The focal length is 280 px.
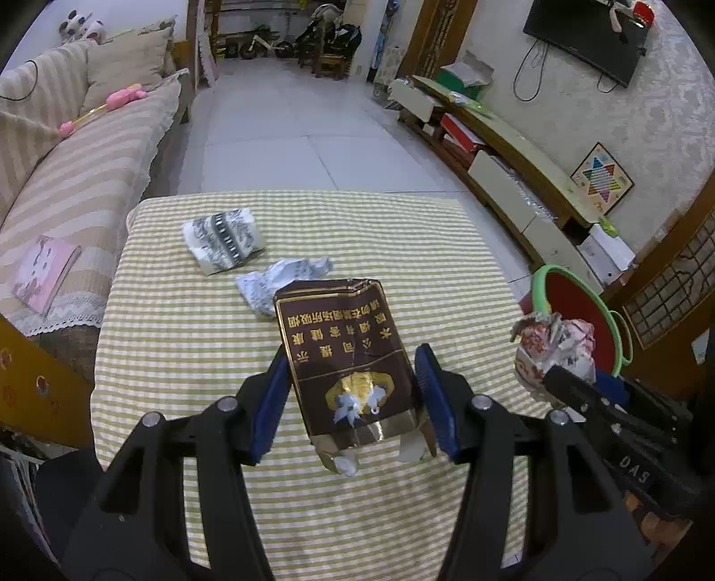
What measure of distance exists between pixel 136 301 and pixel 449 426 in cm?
31.0

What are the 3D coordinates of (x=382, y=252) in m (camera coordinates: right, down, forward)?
(0.034, -0.036, 0.348)

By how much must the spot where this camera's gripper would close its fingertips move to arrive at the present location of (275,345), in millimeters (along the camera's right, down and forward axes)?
(-76, 26, 117)

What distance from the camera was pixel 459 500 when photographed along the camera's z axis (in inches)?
7.39

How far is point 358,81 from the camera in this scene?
96.75 inches

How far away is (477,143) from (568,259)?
760mm

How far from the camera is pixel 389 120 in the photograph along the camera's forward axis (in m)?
1.815

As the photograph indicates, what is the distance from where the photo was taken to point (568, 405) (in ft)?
0.376

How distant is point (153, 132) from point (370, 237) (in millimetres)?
788

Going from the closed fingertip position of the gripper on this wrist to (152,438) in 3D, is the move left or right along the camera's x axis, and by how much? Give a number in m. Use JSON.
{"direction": "left", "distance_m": 0.055}

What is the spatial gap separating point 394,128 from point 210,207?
5.825 feet

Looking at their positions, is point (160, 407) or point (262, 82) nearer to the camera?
point (160, 407)

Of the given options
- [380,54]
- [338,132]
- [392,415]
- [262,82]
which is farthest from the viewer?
[380,54]

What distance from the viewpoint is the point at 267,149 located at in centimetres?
125.0

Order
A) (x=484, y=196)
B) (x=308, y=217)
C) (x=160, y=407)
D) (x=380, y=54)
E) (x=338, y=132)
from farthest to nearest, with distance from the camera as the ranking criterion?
(x=380, y=54)
(x=338, y=132)
(x=484, y=196)
(x=308, y=217)
(x=160, y=407)

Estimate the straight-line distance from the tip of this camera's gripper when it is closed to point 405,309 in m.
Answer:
0.182

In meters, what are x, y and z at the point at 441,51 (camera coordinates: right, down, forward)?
(0.670, -1.811, 1.526)

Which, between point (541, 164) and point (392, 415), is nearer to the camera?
point (392, 415)

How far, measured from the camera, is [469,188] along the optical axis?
4.661ft

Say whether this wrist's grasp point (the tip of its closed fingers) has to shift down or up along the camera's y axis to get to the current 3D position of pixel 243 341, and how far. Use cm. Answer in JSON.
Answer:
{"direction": "down", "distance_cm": 2.2}

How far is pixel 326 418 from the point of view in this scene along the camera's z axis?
0.094m

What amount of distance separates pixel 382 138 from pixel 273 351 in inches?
65.77

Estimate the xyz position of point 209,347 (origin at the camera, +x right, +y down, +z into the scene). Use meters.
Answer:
(-0.138, 0.062, 0.229)

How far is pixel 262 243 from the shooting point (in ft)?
0.933

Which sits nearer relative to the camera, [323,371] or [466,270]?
[323,371]

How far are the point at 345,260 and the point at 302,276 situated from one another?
0.092 meters

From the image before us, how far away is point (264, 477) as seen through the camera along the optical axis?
0.575 ft
